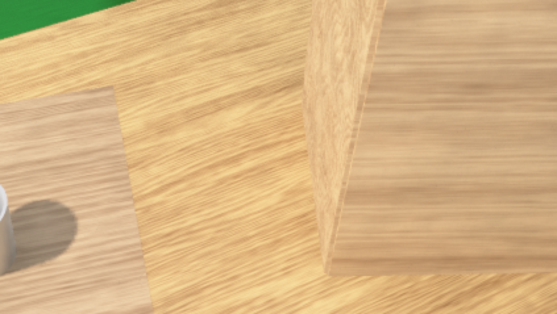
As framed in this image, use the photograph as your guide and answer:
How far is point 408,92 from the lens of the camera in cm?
44.6

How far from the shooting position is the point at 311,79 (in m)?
0.685

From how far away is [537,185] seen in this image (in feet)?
1.755

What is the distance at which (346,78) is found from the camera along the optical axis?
492mm

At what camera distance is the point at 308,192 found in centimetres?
68.9

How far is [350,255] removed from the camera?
0.597 metres

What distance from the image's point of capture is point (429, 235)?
22.85 inches

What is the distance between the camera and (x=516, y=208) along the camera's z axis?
21.92 inches

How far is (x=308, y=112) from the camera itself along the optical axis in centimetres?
71.1
